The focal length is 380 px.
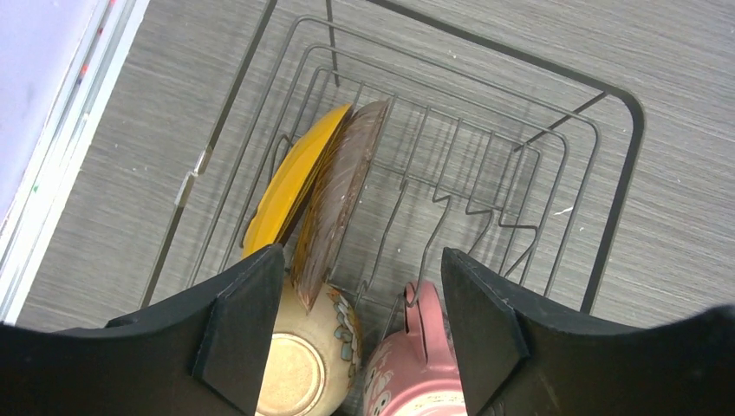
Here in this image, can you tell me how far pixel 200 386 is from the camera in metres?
0.08

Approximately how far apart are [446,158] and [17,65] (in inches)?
15.40

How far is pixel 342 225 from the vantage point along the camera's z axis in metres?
0.21

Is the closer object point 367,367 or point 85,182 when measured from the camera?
point 367,367

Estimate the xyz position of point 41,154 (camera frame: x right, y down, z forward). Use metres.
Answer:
(-0.314, -0.052, 0.356)

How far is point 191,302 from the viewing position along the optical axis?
0.09 meters

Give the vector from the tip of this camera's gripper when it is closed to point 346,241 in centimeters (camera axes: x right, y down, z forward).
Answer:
(-1.6, 1.1, 18.4)

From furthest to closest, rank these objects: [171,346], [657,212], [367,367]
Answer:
[657,212] > [367,367] > [171,346]

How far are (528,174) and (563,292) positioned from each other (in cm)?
11.2

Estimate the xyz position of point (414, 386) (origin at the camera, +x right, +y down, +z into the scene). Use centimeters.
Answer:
(2.5, 9.4, 19.7)

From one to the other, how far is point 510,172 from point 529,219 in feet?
0.15

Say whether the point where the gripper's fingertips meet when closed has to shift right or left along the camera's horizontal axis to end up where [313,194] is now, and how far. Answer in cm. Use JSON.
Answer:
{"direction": "left", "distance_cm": 2.6}

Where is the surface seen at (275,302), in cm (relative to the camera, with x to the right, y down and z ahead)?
(-3.4, 3.5, 13.7)

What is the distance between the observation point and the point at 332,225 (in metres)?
0.20

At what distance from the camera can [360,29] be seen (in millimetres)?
346

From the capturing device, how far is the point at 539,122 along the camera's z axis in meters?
0.35

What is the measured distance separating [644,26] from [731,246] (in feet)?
0.73

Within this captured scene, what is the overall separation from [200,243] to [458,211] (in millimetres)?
231

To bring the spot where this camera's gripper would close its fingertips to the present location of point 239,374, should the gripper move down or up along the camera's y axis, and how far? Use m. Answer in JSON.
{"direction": "down", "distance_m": 0.026}

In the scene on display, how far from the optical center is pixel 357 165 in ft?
0.62

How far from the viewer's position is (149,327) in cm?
6.7

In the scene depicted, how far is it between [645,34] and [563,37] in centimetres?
8.0

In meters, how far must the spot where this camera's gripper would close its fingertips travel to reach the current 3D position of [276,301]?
0.04

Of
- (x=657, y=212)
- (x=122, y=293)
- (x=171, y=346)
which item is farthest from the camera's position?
(x=657, y=212)

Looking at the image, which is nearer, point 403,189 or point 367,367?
point 367,367

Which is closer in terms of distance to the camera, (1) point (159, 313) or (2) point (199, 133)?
(1) point (159, 313)

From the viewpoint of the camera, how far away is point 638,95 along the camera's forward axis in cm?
35.2
